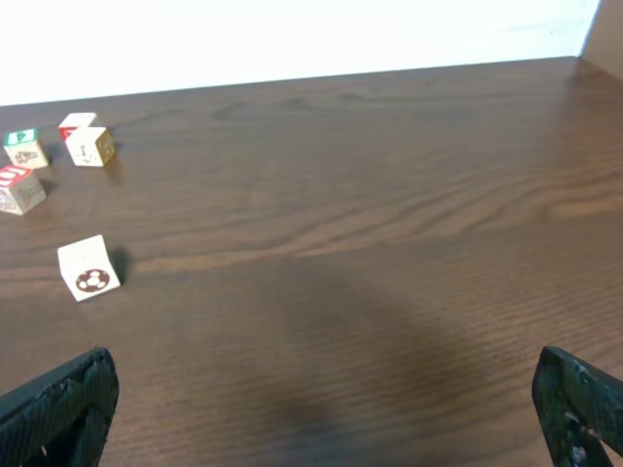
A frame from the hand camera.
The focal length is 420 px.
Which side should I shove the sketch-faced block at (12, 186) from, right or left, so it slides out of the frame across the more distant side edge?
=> left
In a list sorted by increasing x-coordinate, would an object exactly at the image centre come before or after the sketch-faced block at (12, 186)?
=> after
